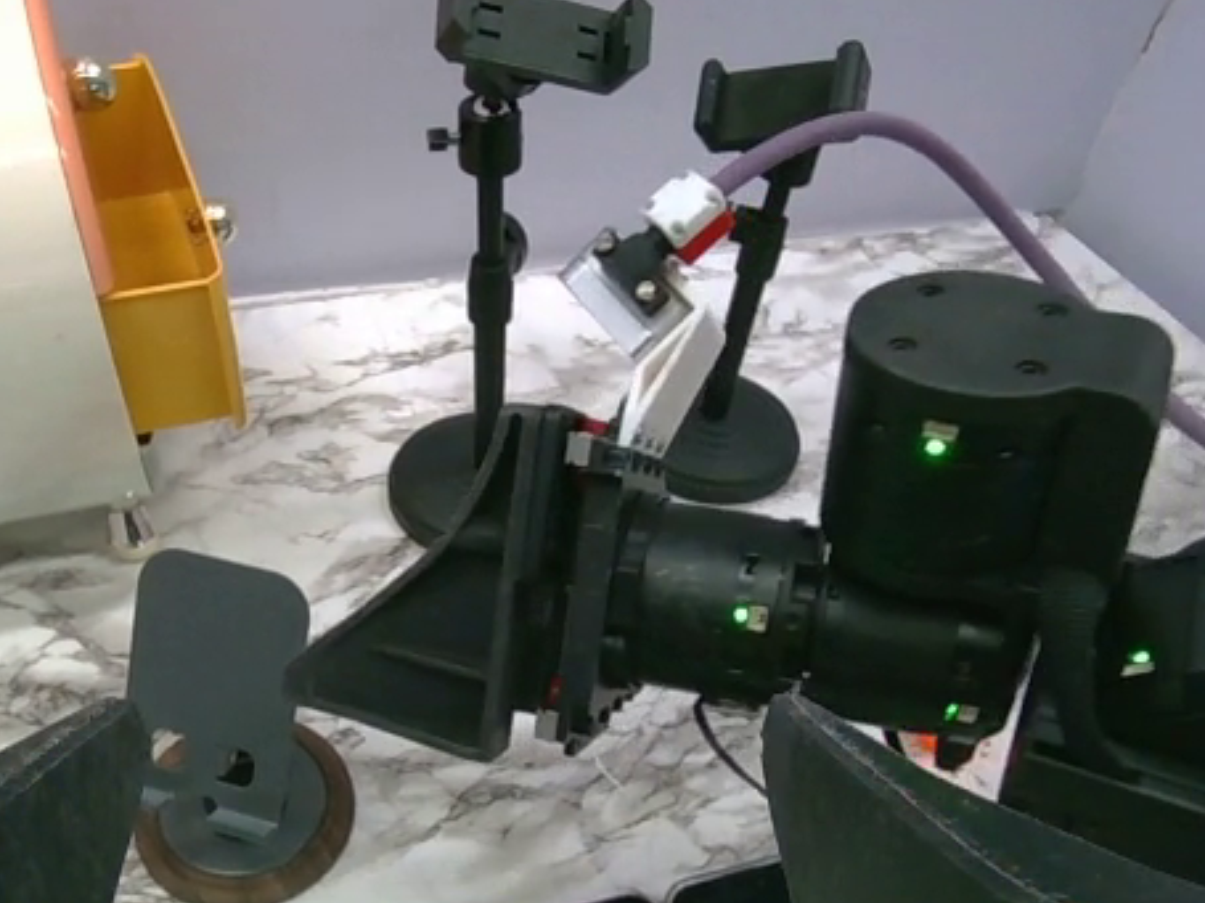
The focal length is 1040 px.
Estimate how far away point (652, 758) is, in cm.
48.8
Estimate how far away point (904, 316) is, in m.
0.24
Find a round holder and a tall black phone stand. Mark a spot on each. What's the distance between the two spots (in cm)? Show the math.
Round holder: pixel (213, 869), depth ≈ 42.6 cm
Tall black phone stand: pixel (520, 41), depth ≈ 36.5 cm
Offset in the image plane ≈ 33.3 cm
Depth offset = 42.6 - 36.5 = 6.1 cm
Distance = √(offset in the image plane² + depth offset²) = √(33.3² + 6.1²) = 33.9 cm
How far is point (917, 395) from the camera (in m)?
0.22
